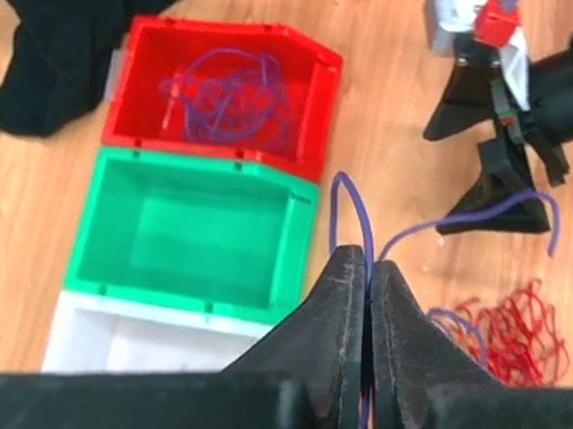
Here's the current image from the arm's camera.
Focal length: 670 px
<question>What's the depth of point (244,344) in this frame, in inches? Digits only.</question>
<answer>23.1</answer>
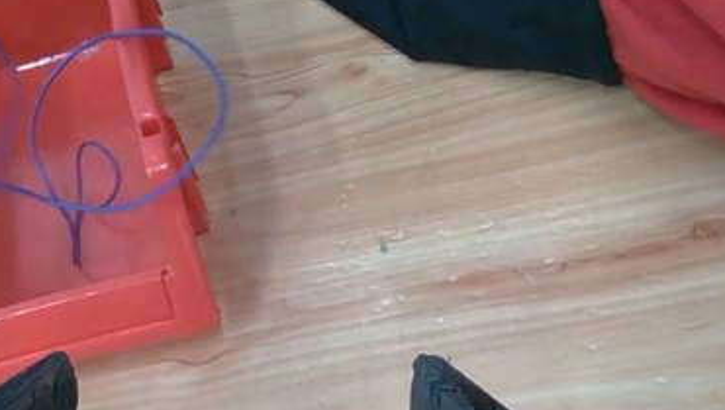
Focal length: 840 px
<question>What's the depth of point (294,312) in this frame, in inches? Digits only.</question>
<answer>13.3</answer>
